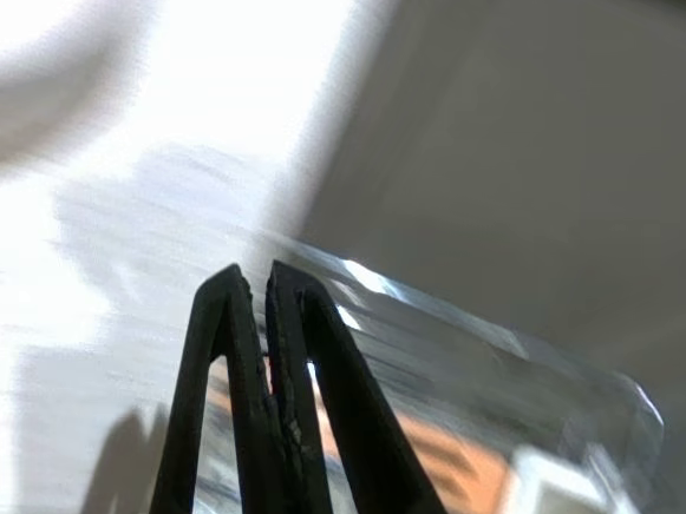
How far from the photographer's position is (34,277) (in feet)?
0.78

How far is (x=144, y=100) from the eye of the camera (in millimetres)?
271

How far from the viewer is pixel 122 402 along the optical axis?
22.6 cm

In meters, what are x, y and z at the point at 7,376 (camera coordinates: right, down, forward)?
(-0.104, 0.037, 0.221)

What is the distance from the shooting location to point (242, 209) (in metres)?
0.26

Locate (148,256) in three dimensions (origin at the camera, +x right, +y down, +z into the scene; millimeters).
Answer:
(-65, 0, 247)

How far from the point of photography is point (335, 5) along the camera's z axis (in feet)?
1.00

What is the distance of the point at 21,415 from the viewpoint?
8.56 inches

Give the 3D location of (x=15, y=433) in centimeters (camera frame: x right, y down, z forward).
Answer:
(-9.9, 5.3, 21.5)

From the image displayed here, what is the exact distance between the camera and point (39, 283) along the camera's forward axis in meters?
0.24

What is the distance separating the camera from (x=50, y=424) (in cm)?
21.8

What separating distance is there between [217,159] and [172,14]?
64 millimetres

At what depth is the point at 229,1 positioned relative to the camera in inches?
11.62
